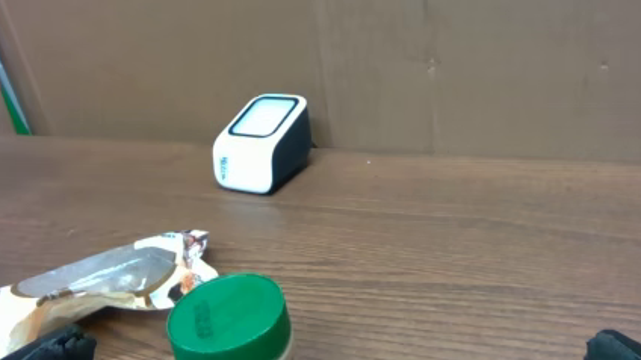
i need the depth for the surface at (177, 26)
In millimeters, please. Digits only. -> 746
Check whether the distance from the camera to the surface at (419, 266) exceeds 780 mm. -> No
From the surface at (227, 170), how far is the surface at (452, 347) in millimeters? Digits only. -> 362
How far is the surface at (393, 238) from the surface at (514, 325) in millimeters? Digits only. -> 153
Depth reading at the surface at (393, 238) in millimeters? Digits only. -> 475
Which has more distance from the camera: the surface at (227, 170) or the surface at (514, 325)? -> surface at (227, 170)
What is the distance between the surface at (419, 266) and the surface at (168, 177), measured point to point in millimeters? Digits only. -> 405
